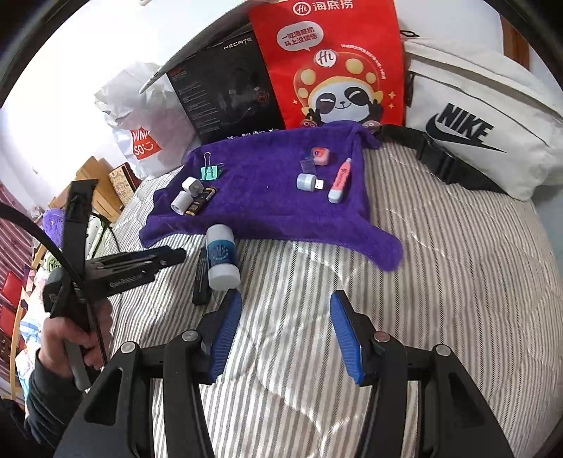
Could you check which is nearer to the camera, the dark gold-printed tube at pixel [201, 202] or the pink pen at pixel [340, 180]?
the pink pen

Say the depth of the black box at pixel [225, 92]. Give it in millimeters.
341 millimeters

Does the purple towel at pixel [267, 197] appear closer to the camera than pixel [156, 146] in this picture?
yep

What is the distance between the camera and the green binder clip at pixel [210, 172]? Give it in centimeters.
37.0 centimeters

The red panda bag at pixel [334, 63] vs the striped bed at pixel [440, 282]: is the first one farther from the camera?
yep

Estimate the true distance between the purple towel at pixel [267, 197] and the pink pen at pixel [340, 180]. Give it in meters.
0.104 meters

